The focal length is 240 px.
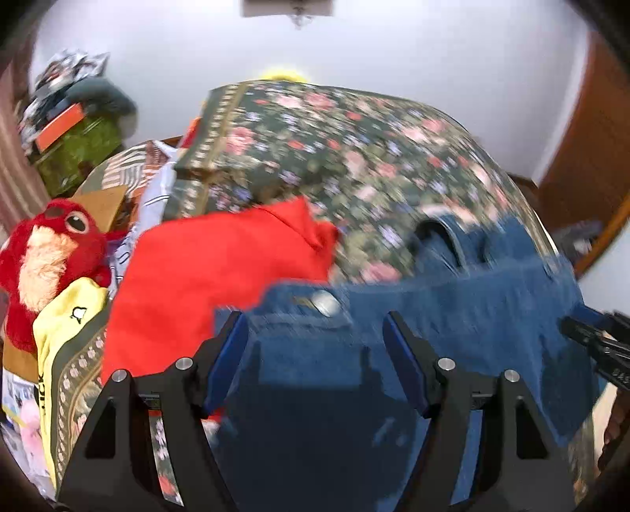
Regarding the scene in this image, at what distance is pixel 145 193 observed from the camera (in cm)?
31.0

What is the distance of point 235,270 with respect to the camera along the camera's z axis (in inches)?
8.25

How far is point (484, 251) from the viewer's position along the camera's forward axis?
19.4 centimetres

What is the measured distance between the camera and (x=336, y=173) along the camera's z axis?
36.1 cm

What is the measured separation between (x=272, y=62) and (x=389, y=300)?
1.199m

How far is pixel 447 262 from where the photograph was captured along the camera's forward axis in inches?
6.89

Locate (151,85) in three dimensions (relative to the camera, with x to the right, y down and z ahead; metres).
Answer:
(-0.868, -0.891, 0.814)

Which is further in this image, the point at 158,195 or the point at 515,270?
the point at 158,195

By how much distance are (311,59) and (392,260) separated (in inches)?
44.02

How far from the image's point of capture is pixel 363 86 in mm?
992

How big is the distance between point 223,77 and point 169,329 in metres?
1.224

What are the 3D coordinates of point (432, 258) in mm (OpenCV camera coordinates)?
(96, 3, 182)

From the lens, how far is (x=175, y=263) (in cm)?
21.3

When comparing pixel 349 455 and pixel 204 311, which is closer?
pixel 349 455

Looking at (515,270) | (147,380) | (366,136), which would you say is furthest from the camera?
(366,136)

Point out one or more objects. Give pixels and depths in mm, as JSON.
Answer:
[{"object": "flowered bedspread", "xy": [354, 150], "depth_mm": 373}, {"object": "red cloth", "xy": [205, 268], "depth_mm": 212}]

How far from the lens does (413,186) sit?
344mm

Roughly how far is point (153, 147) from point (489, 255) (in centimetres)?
83.6
